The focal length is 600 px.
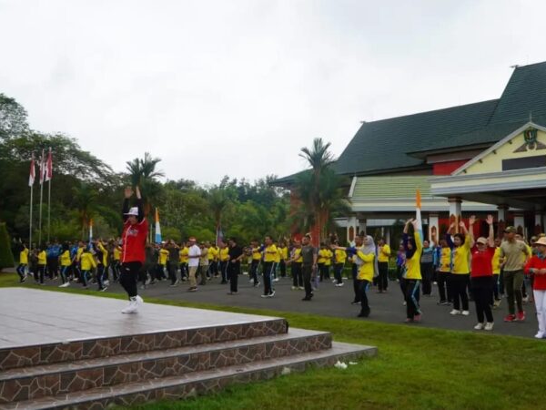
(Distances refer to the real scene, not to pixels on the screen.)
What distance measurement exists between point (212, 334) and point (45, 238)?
4512cm

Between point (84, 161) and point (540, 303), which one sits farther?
point (84, 161)

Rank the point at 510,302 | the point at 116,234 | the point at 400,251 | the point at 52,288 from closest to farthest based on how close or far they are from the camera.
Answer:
the point at 510,302 → the point at 400,251 → the point at 52,288 → the point at 116,234

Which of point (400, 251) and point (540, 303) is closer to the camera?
point (540, 303)

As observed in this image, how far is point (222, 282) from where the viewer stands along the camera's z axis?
26.7 metres

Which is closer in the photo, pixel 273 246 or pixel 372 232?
pixel 273 246

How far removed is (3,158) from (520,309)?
5687cm

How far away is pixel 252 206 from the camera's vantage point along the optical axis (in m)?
70.8

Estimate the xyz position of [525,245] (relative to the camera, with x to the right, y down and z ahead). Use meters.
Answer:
(5.32, 0.85, 12.61)

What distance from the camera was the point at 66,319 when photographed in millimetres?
8599

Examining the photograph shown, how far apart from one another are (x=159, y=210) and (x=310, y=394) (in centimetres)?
5329

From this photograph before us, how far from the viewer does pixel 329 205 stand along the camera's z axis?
122ft

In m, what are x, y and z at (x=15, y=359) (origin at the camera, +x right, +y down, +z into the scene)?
(-2.63, 1.57, 6.13)

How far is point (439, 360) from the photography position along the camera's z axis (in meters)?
9.21

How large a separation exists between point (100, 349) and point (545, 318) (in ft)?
26.1

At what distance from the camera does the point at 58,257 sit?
97.8 feet

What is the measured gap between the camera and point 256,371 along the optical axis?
7.30 metres

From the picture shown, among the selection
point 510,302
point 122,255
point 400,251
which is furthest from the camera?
point 400,251

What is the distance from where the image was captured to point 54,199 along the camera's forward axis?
57.3 metres

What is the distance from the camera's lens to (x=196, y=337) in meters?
7.71

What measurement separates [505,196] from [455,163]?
27.3ft

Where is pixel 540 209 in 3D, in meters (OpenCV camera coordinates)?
(15.52, 0.24, 34.80)

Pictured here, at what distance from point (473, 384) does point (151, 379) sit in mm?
3922
